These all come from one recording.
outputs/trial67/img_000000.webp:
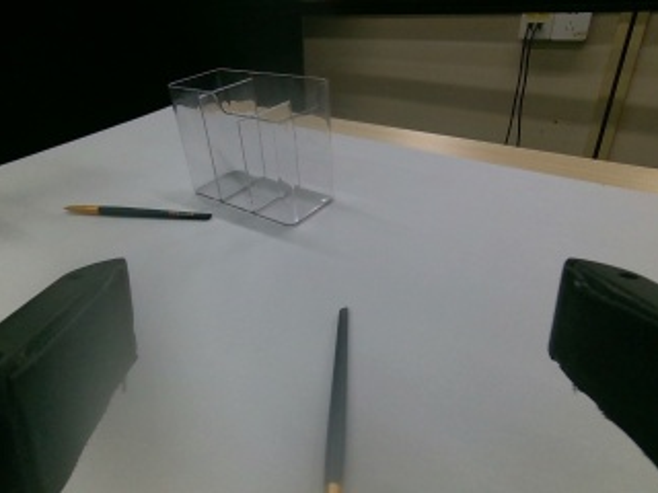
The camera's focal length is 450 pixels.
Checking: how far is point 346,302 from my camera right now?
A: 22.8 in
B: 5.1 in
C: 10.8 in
C
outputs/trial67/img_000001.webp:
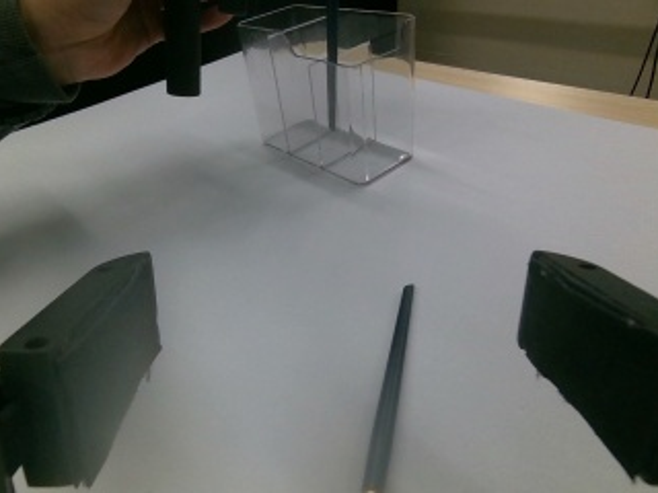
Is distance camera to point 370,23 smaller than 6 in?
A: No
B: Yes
A
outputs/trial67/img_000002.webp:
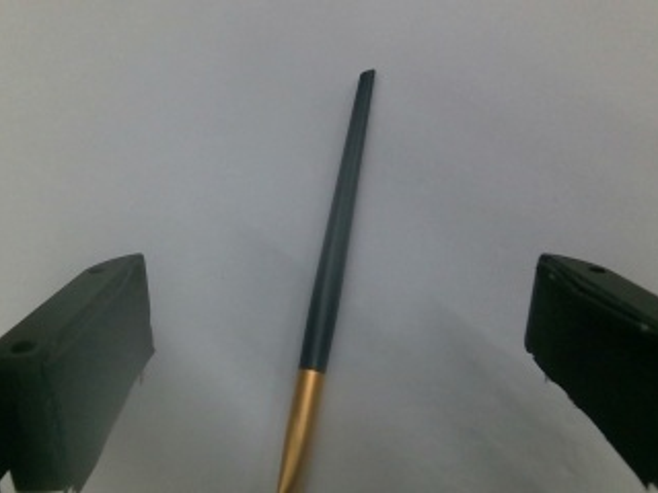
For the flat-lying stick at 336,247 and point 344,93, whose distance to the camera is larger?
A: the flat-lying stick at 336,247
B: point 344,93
B
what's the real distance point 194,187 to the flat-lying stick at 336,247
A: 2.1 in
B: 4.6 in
A
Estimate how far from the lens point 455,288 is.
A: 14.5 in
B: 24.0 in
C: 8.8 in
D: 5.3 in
D
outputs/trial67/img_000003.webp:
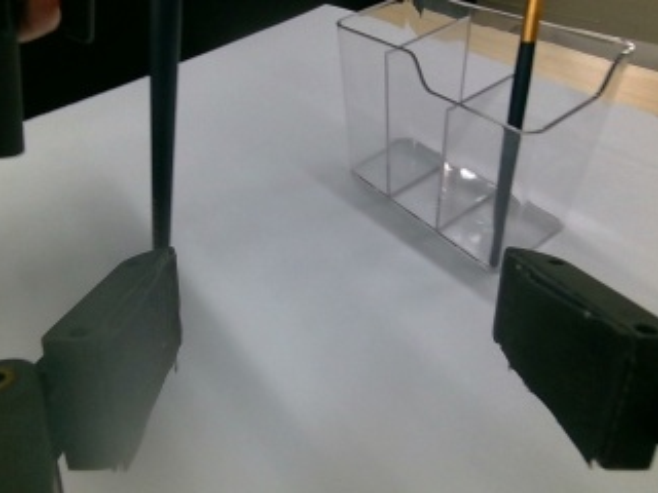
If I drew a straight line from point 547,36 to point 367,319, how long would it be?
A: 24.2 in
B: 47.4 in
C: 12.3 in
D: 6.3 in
D
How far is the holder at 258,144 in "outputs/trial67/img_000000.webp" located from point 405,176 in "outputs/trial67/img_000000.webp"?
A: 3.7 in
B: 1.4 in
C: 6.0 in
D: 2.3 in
C
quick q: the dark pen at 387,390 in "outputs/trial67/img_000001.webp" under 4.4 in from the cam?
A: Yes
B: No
B
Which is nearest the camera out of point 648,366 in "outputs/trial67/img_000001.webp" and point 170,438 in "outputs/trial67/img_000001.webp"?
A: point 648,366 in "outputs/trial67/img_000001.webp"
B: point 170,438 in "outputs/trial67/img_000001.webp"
A
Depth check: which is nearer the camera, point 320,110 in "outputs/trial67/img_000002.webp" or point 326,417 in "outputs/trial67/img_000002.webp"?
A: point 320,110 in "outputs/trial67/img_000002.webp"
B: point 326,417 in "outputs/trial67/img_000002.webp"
B
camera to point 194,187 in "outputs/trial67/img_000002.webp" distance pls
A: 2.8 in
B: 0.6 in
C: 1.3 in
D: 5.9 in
D
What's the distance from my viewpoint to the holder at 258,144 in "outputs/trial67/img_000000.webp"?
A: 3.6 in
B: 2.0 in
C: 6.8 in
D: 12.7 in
D
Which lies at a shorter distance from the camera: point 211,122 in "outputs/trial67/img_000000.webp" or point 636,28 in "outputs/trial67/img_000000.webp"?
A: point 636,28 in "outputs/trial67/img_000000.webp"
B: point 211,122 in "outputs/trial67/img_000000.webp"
B
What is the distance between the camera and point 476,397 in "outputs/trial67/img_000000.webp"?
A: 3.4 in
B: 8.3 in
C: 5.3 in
B
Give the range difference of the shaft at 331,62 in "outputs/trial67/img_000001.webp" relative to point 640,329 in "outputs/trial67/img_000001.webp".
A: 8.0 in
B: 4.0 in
A
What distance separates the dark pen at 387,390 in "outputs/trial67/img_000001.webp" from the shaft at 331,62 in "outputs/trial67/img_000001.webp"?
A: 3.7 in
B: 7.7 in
B
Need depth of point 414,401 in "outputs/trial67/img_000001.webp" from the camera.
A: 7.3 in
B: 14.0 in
A
